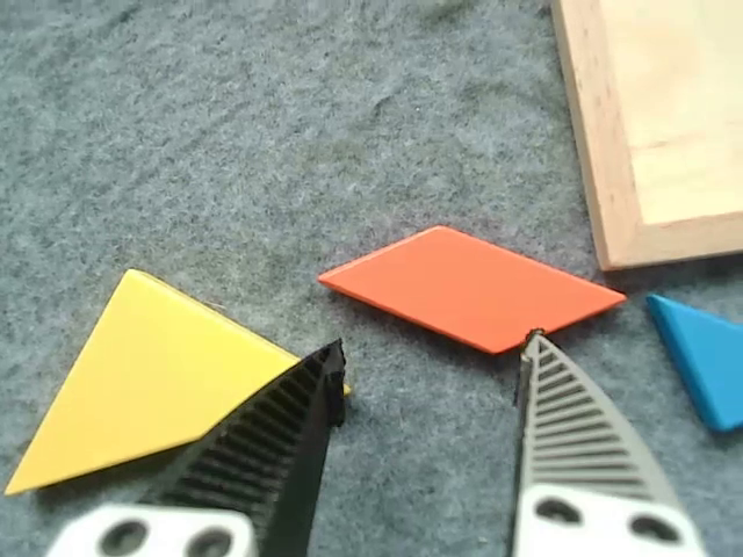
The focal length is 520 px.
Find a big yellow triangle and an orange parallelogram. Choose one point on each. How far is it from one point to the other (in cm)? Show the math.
Big yellow triangle: at (150, 384), depth ≈ 13.3 cm
Orange parallelogram: at (471, 284), depth ≈ 12.8 cm
Offset in the image plane ≈ 8.4 cm
Depth offset = 13.3 − 12.8 = 0.5 cm
Total distance = √(offset in the image plane² + depth offset²) = √(8.4² + 0.5²) = 8.4 cm
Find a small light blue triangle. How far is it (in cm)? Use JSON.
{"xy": [701, 353], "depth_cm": 11.9}
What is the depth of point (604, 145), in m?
0.127
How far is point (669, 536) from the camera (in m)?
0.068
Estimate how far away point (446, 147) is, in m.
0.141
